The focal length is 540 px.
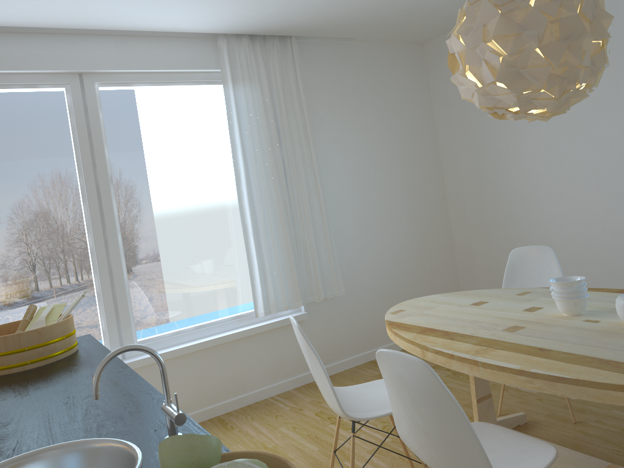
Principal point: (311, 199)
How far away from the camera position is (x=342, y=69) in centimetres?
460

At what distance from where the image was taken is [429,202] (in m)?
4.99

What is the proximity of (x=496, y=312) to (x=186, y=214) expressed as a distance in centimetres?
225

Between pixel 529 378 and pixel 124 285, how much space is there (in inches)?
105

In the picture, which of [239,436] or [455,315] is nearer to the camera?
[455,315]

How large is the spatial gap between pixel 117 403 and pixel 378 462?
6.01 feet

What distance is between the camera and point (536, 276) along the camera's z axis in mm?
3401

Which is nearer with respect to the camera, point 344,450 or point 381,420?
point 344,450

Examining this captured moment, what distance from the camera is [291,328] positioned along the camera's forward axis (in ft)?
13.6

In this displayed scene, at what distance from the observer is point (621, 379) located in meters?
1.62

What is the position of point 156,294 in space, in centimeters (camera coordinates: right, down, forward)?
(-108, 66, 374)

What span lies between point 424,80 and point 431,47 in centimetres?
30

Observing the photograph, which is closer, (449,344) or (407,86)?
(449,344)

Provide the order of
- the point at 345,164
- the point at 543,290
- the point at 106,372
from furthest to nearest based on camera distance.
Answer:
the point at 345,164 > the point at 543,290 > the point at 106,372

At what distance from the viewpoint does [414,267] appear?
15.9 ft

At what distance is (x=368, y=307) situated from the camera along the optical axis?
4.54 meters

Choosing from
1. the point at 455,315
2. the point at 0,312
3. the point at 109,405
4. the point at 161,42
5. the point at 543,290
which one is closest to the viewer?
the point at 109,405

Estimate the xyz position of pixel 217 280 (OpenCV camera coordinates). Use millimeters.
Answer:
(-698, 594, 3974)

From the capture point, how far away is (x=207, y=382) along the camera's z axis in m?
3.78

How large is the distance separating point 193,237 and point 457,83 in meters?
2.32

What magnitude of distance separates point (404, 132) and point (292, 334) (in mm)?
2060

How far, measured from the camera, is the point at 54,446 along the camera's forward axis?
3.89ft

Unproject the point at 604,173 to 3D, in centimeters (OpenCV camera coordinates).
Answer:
(206, -19, 379)
